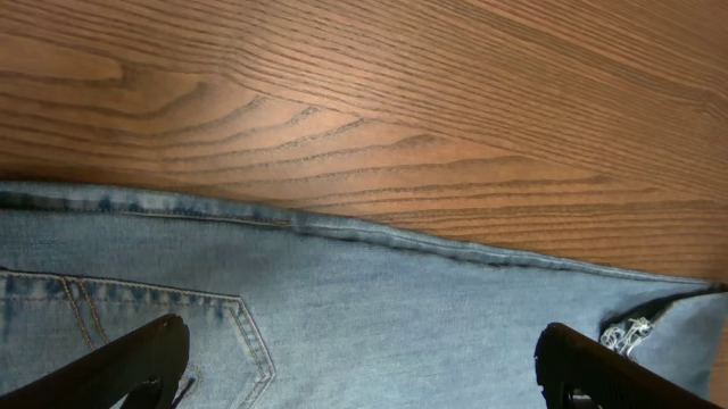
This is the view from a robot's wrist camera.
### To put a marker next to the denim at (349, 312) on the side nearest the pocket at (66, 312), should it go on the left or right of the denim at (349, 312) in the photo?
left

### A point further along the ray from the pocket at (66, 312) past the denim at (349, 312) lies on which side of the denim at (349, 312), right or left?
right

